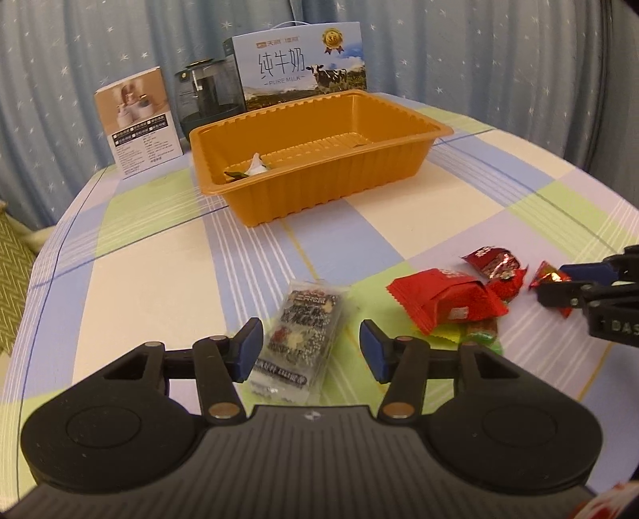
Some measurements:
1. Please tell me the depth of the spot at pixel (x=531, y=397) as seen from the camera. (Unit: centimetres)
The z-distance from the camera to the spot at pixel (x=531, y=397) is 5.4 centimetres.
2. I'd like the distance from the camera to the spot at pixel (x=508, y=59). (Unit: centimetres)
The estimated depth of the spot at pixel (x=508, y=59) from the camera is 73.2 centimetres.
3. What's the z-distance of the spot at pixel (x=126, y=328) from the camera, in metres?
The estimated depth of the spot at pixel (x=126, y=328) from the camera is 0.211 metres.
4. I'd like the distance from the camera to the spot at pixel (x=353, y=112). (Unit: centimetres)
The spot at pixel (x=353, y=112) sits 43.4 centimetres from the camera.
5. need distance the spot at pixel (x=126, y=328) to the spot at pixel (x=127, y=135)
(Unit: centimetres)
The actual distance between the spot at pixel (x=126, y=328) and the spot at pixel (x=127, y=135) is close to 41.2 centimetres.
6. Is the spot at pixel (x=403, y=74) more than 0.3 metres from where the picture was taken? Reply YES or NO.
YES.
